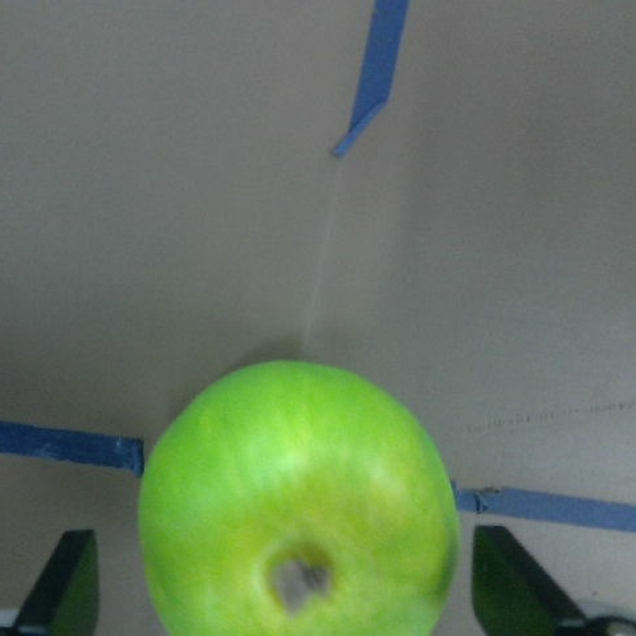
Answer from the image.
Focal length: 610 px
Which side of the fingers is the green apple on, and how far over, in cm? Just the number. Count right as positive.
+0.2

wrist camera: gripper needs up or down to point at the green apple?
up

